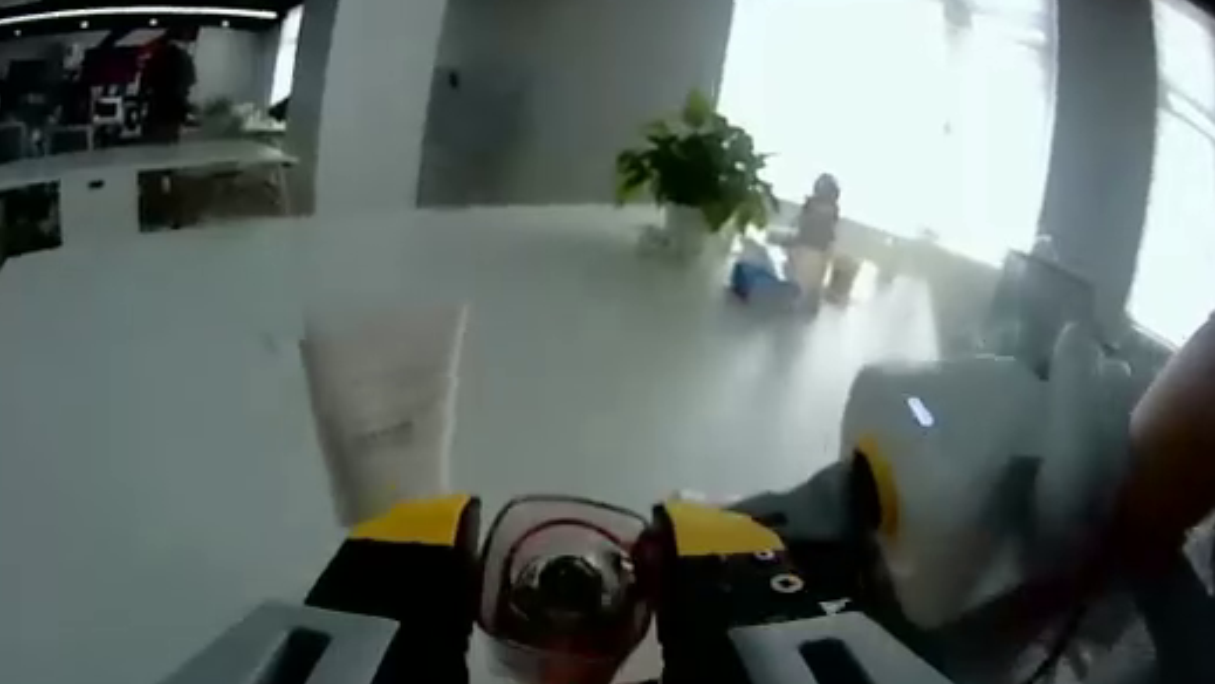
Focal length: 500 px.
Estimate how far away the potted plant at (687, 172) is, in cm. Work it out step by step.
Physical size ≈ 31.0 cm
Endpoints: (646, 131), (744, 229)
Apparent size = √((744 - 646)² + (229 - 131)²) = 139 px
Distance = focal length × physical size / apparent size = 500 × 31.0 / 139 = 111.5 cm
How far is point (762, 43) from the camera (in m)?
2.060
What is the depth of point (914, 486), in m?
0.078
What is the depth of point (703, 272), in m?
1.010
